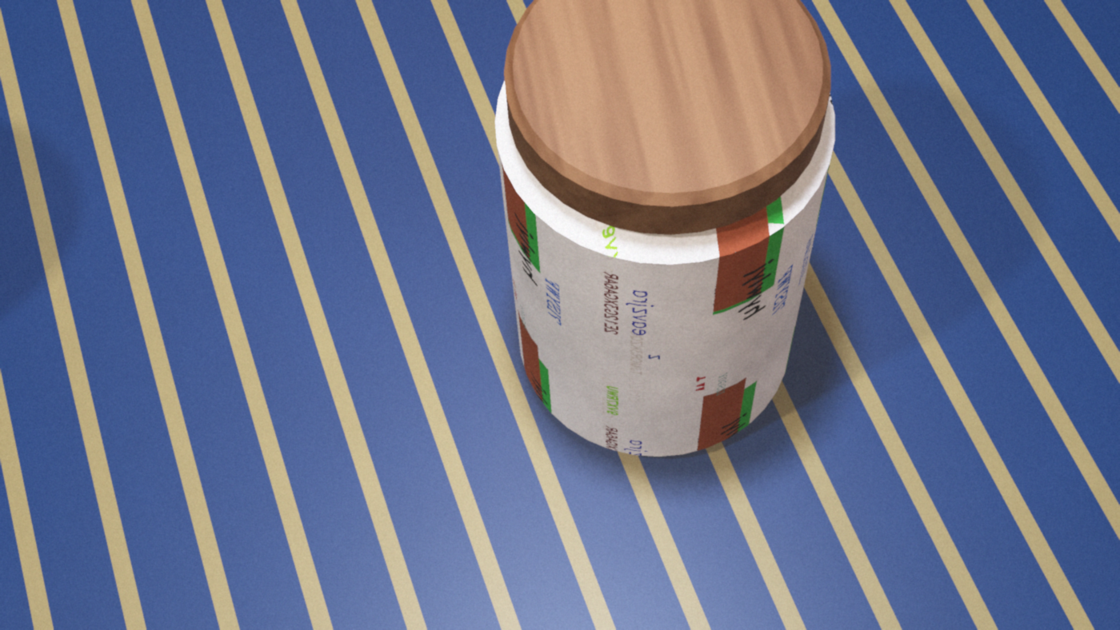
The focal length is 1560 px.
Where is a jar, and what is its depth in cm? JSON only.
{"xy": [662, 209], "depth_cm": 32.3}
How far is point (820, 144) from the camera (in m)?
0.346
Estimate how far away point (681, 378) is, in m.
0.385
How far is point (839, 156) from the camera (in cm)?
47.8
